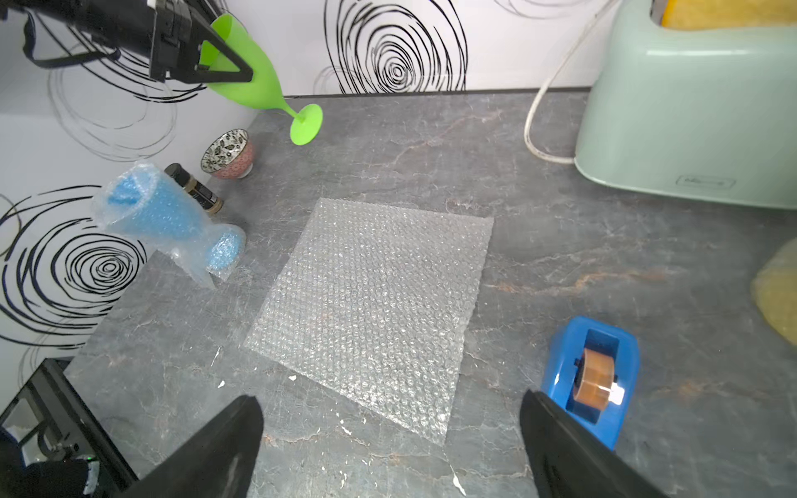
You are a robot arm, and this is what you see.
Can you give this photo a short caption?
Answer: Robot wrapping goblets on a kitchen counter
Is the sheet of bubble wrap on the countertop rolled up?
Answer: No, it's lying flat.
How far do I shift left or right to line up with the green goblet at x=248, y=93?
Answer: 209 mm to the left
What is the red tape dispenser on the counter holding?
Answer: The dispenser is blue; it holds a roll of brownish tape.
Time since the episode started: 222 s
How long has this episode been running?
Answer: 222 s
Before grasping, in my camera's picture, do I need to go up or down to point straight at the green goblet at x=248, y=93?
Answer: Up
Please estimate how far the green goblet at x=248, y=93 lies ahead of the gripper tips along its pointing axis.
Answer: 386 mm
